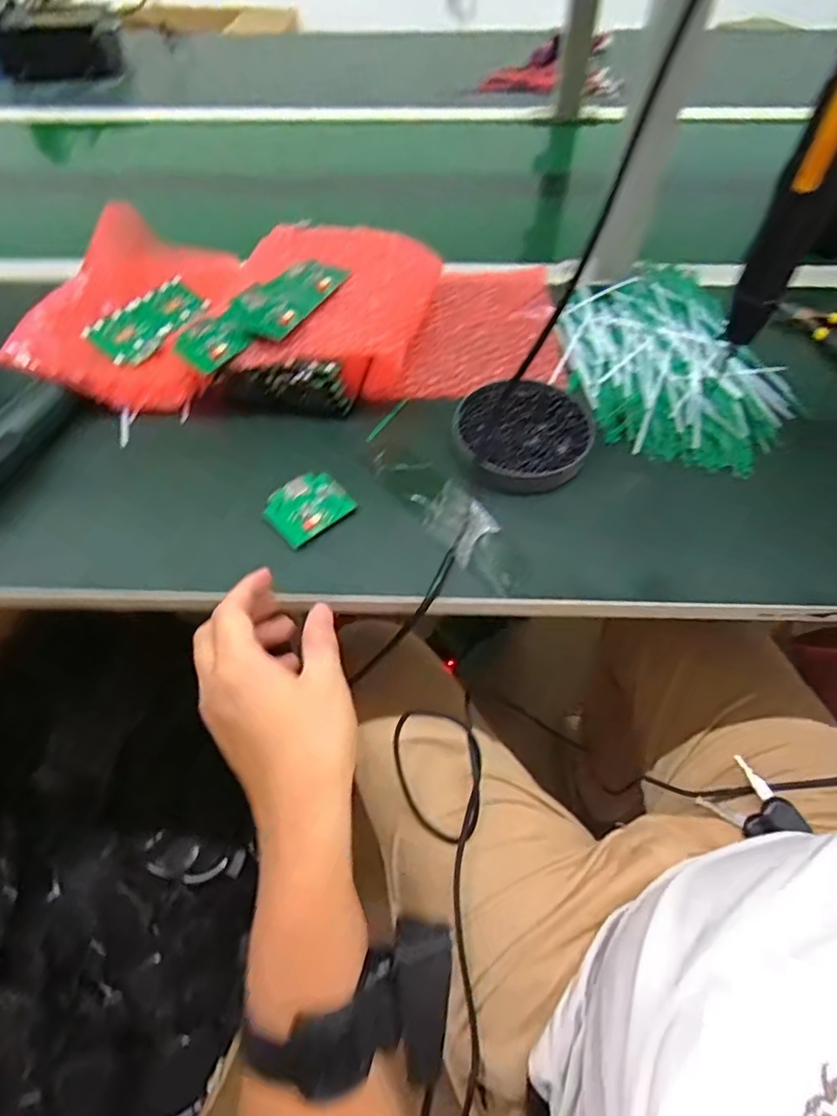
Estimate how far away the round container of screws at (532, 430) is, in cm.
49.2
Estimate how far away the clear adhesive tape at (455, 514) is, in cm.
45.9
